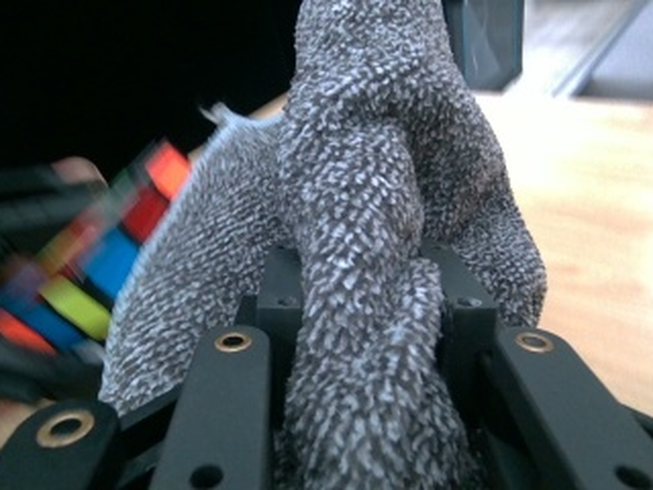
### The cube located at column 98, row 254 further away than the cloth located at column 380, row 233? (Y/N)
Y

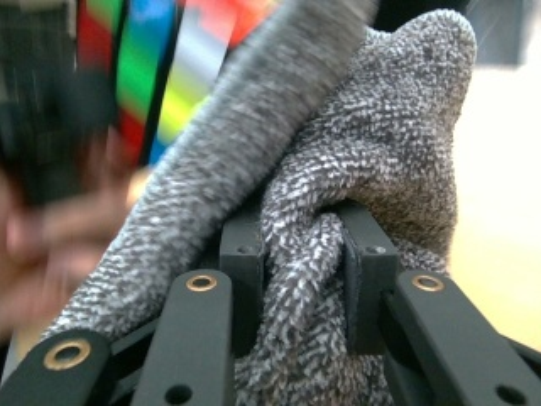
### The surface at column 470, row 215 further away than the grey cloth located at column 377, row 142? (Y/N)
Y

